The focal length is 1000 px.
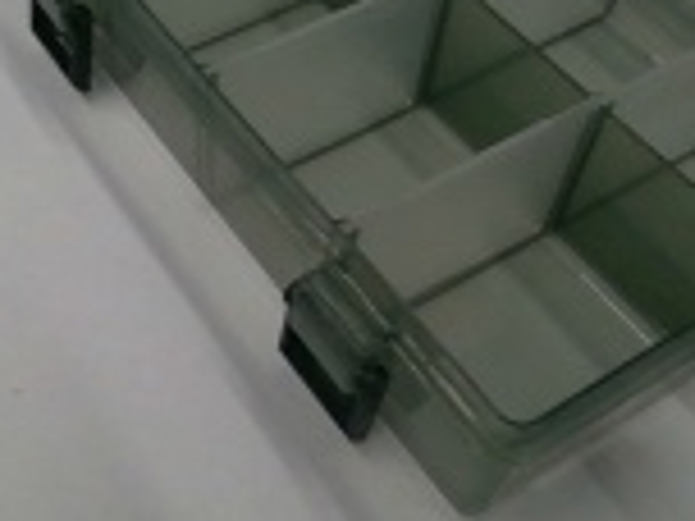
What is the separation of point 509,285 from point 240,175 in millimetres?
66

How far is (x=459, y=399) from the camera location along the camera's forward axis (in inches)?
6.77

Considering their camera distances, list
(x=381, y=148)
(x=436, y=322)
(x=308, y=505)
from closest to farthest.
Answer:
(x=308, y=505) < (x=436, y=322) < (x=381, y=148)

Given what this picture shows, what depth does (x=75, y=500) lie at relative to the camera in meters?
0.191

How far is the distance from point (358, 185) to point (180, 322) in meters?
0.057

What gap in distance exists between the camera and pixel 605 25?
28.8cm

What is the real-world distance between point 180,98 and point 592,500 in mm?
121

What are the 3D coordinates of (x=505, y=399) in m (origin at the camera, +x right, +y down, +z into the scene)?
(0.032, 0.030, 0.215)

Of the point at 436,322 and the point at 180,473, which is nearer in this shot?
the point at 180,473

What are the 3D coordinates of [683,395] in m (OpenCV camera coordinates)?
(0.070, 0.029, 0.223)

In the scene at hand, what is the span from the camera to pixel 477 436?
170 mm

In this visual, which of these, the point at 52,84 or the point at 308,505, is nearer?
the point at 308,505

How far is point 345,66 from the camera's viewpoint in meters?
0.234

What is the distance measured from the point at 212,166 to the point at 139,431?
63mm

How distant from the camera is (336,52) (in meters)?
0.228

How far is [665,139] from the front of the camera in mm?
246

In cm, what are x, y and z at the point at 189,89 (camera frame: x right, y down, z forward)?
(-3.4, -3.6, 21.1)

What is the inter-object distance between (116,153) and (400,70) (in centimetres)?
7.2

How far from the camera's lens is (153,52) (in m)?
0.220

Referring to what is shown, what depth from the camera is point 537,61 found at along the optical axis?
22.2cm

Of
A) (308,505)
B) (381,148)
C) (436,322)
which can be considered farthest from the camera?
(381,148)

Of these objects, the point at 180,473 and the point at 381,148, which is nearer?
the point at 180,473

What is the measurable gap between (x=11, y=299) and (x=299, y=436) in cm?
7.3
